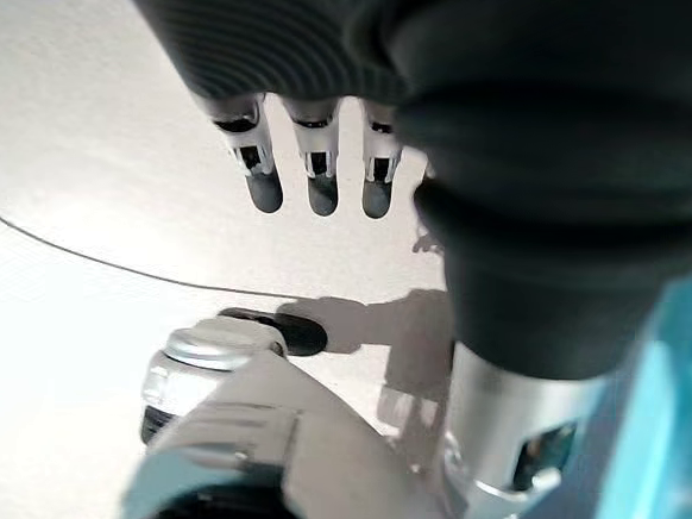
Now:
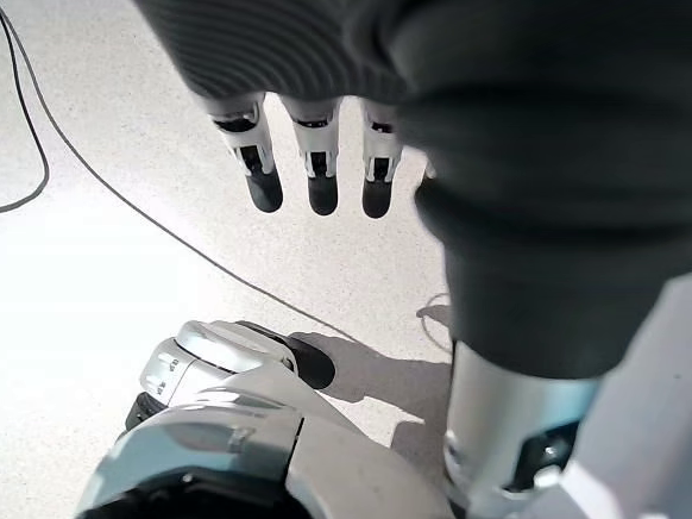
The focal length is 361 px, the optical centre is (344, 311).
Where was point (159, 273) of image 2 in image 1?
[140, 288]
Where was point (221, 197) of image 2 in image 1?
[175, 195]
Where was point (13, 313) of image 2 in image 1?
[16, 364]
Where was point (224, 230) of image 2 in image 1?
[188, 229]
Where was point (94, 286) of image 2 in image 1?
[82, 318]
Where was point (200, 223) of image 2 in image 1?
[162, 228]
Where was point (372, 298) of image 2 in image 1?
[351, 256]
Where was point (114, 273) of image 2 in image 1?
[97, 300]
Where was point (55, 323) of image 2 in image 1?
[58, 362]
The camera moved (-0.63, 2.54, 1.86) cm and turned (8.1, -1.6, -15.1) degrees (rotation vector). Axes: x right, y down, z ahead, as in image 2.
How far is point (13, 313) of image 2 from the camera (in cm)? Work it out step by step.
In image 1: (16, 364)
Lens distortion: small
Corrected for the turn = (16, 364) rotated by (-8.1, 1.6, 15.1) degrees = (21, 329)
Disparity in y = 329 − 313 = 16 px
Pixels from centre = 329 − 311 = 18 px
Depth = (focal length × move down − pixels from centre × move ahead) ÷ disparity = (361 × 2.54 − 18 × 1.86) ÷ 16 = (916.94 − 33.48) ÷ 16 = 883.46 ÷ 16 = 55.2 cm
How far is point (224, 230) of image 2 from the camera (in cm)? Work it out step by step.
In image 1: (188, 229)
Lens distortion: small
Corrected for the turn = (188, 229) rotated by (-8.1, 1.6, 15.1) degrees = (223, 247)
Disparity in y = 247 − 230 = 17 px
Pixels from centre = 247 − 311 = -64 px
Depth = (focal length × move down − pixels from centre × move ahead) ÷ disparity = (361 × 2.54 − (-64) × 1.86) ÷ 17 = (916.94 − (-119.04)) ÷ 17 = 1035.98 ÷ 17 = 60.9 cm
